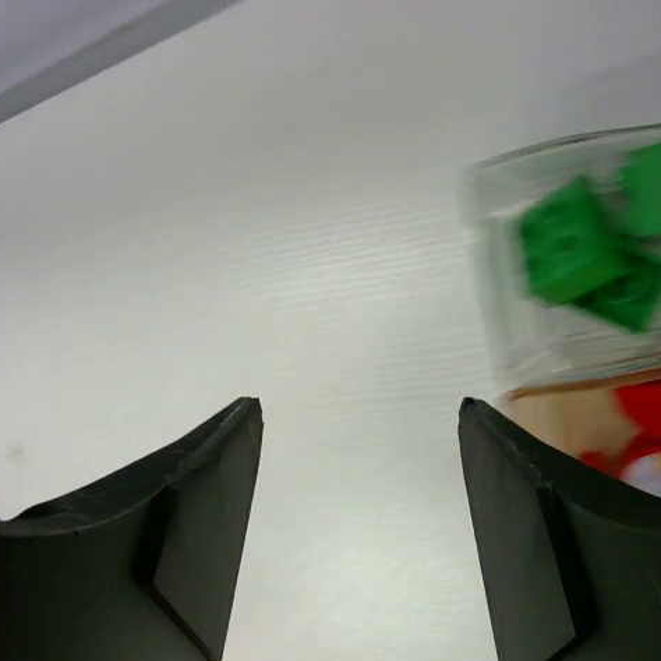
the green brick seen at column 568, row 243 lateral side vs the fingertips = right
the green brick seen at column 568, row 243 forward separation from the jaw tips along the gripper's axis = 7.6 centimeters
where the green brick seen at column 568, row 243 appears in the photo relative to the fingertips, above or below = above
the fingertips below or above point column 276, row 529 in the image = above
